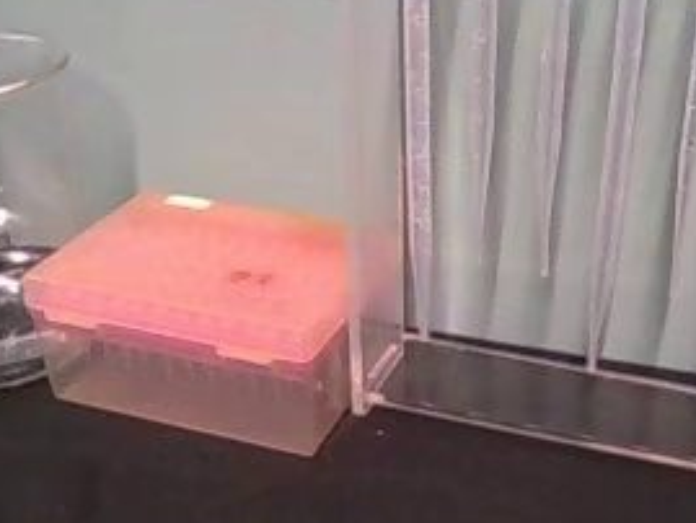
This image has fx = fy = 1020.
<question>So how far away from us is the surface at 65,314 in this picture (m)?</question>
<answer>around 0.380 meters</answer>
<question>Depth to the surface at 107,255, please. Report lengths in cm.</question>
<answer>around 39.8 centimeters</answer>
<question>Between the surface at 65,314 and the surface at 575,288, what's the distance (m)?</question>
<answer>around 0.194 meters</answer>
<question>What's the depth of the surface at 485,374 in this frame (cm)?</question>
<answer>around 40.4 centimeters</answer>
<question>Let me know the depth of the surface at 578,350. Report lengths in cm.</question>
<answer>around 41.4 centimeters</answer>
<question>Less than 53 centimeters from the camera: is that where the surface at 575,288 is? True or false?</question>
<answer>true</answer>
